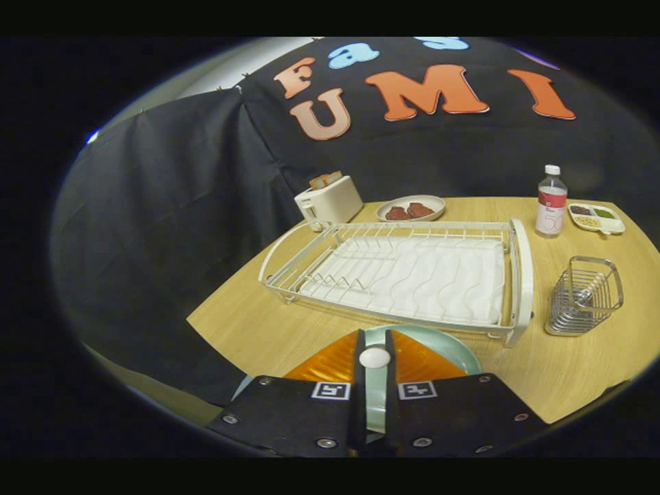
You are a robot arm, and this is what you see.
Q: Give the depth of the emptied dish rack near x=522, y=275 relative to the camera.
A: About 0.144 m
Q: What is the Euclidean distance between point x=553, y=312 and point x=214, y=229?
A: About 1.215 m
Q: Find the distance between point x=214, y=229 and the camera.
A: About 1.010 m
